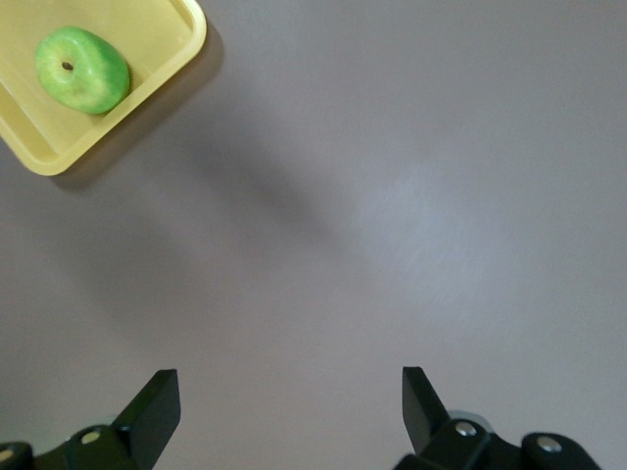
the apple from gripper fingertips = 36.7 cm
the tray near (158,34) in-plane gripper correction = 16.1 cm left; 25.2 cm up
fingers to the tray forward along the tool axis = 28.5 cm
